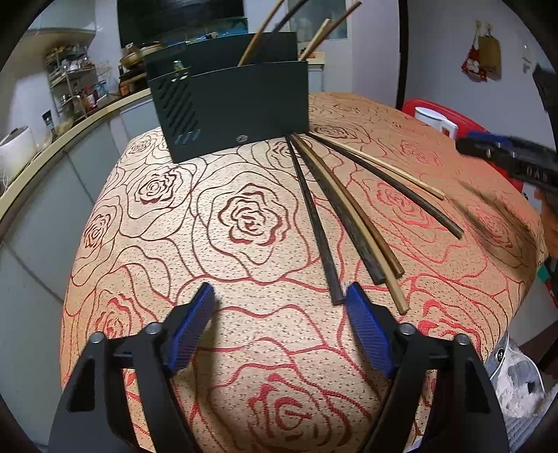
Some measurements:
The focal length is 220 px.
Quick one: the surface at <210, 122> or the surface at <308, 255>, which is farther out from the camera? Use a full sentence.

When the surface at <308, 255> and the surface at <210, 122> are compared by camera distance, the farther is the surface at <210, 122>.

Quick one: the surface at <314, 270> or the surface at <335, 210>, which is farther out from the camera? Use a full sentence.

When the surface at <335, 210> and the surface at <314, 270> are compared by camera distance, the farther is the surface at <335, 210>.

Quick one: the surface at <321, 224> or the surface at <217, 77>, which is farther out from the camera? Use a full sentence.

When the surface at <217, 77> and the surface at <321, 224> are compared by camera distance, the farther is the surface at <217, 77>.

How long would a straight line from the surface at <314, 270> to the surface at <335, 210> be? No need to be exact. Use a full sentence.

The actual distance between the surface at <314, 270> and the surface at <335, 210> is close to 6 cm.

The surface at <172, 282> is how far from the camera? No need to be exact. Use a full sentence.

From where the picture was taken, the surface at <172, 282> is about 14 cm away.

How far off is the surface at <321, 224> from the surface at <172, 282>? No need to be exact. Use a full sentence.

The 3D distance between the surface at <172, 282> and the surface at <321, 224> comes to 12 cm.

